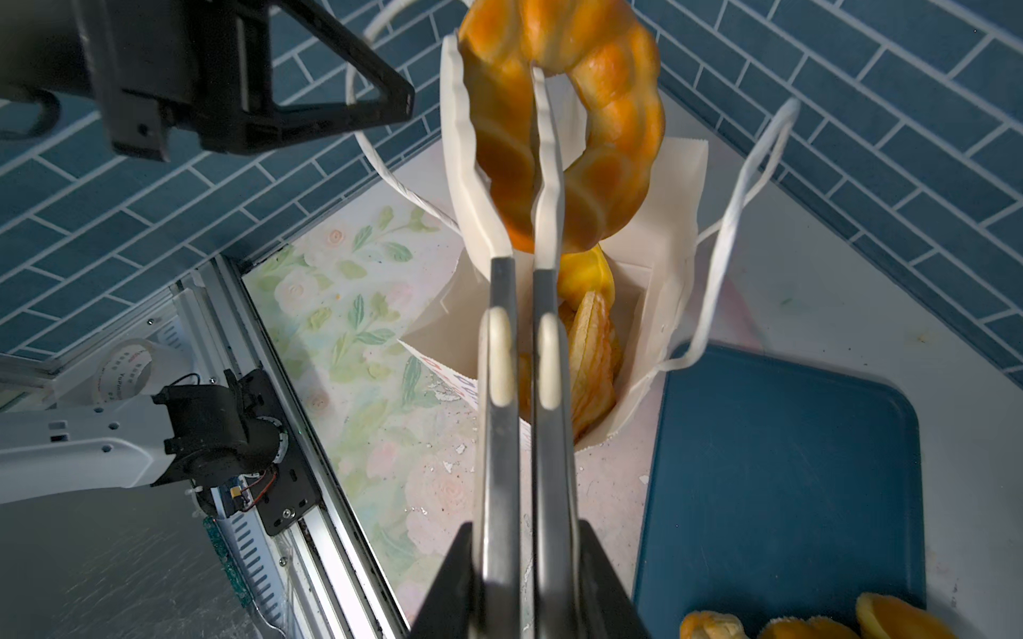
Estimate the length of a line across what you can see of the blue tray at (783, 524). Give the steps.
Actual span ≈ 29.1 cm
Edges: (648, 493), (920, 485)
Span in pixels = √((920 − 648)² + (493 − 485)²) = 272 px
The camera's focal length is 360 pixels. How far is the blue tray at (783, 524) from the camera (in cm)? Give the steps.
Depth = focal length × actual span ÷ span in pixels = 360 × 29.1 ÷ 272 = 38.5 cm
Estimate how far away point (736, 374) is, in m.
0.45
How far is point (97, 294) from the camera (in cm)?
51.9
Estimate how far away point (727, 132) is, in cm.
57.8
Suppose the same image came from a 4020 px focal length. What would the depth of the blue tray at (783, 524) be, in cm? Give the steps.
Depth = focal length × actual span ÷ span in pixels = 4020 × 29.1 ÷ 272 = 430.1 cm
